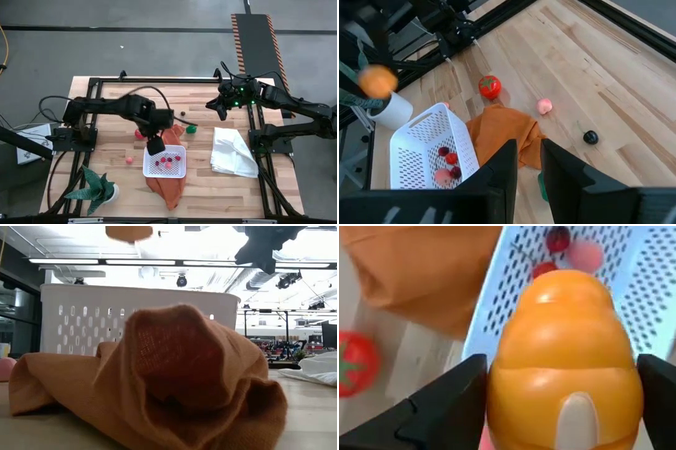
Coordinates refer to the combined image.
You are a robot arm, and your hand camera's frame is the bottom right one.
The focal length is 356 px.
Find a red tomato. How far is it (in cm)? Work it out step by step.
Position in the image: (342, 362)
Edges: (342, 331), (342, 397)
Size in the image = 397 - 331 = 66 px
True size: about 5.2 cm
Depth = focal length * true size / size in the image = 356 * 5.2 / 66 = 28.0 cm
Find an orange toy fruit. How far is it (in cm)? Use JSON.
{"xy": [564, 384], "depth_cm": 8.4}
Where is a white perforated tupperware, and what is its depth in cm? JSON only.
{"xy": [605, 231], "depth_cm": 33.2}
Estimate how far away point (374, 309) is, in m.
0.311
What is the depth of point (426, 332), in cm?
32.5
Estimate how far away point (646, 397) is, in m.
0.097
